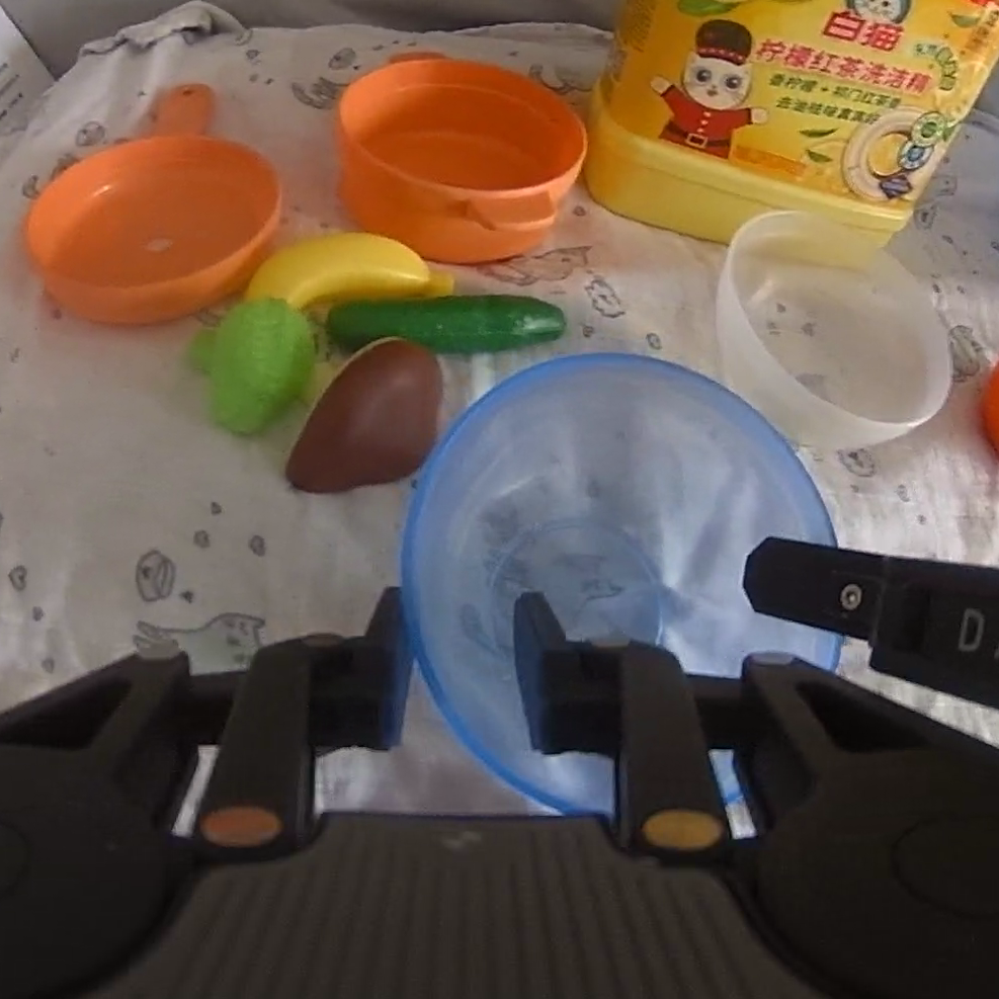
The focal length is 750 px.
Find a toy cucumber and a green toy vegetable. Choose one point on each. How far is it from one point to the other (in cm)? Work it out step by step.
Toy cucumber: pixel (448, 322), depth ≈ 23.2 cm
Green toy vegetable: pixel (261, 365), depth ≈ 19.9 cm
Difference across the image ≈ 5.3 cm
Depth difference = 23.2 - 19.9 = 3.3 cm
Total distance = √(difference across the image² + depth difference²) = √(5.3² + 3.3²) = 6.2 cm
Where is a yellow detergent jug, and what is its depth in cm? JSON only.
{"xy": [828, 42], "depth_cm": 21.4}
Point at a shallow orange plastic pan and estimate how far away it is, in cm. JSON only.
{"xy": [150, 229], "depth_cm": 25.0}
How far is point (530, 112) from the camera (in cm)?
28.2
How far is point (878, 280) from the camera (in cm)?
26.2
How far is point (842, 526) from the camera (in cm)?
22.2
